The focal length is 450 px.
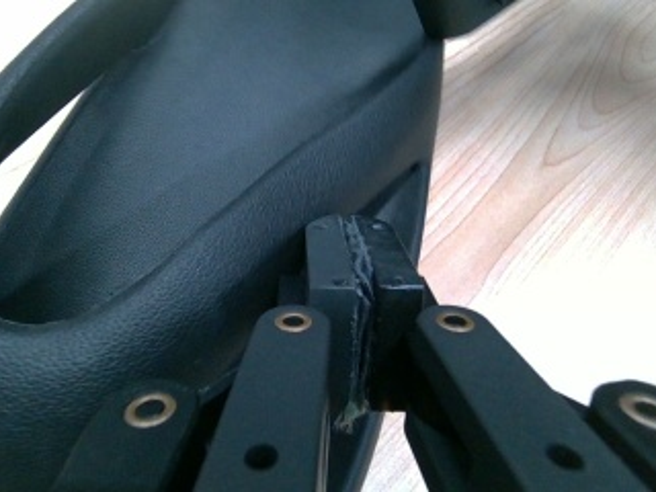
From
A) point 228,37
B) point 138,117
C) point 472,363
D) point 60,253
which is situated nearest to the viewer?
point 472,363

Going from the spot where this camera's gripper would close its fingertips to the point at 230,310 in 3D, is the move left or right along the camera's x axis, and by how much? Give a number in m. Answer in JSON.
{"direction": "left", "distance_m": 0.024}

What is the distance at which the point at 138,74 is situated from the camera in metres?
0.14

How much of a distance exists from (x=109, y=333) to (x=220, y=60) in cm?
11.0

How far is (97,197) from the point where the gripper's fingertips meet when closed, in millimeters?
68

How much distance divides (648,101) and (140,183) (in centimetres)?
23.5

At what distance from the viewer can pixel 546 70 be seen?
8.17 inches

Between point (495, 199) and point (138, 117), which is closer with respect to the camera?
point (138, 117)

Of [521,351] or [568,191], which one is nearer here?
[521,351]

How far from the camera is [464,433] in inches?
2.25

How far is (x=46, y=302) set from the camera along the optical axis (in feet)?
0.33

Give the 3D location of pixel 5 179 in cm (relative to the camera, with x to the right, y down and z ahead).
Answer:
(-9.1, -1.9, 12.0)

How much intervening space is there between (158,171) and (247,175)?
0.03m

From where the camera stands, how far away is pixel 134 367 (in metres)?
0.08

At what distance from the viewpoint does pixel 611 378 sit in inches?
6.68

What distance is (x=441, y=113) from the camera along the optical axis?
0.598 feet

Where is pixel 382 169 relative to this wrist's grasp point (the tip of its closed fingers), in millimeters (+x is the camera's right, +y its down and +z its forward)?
(12, -24, 16)

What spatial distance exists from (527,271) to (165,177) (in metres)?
0.13

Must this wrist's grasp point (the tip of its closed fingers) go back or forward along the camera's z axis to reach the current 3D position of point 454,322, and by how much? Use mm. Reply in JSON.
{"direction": "back", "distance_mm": 40}

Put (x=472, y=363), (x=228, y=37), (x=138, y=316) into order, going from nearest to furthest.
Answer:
(x=472, y=363), (x=138, y=316), (x=228, y=37)

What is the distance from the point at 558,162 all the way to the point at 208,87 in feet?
0.48

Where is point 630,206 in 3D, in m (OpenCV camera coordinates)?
(0.130, -0.017, 0.198)

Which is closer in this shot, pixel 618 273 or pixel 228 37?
pixel 228 37

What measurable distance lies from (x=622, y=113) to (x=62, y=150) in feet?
0.77

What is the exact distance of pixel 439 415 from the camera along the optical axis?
70 millimetres

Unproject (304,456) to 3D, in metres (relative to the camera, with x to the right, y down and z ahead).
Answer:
(-0.003, 0.023, 0.049)

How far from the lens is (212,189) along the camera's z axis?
13.0cm
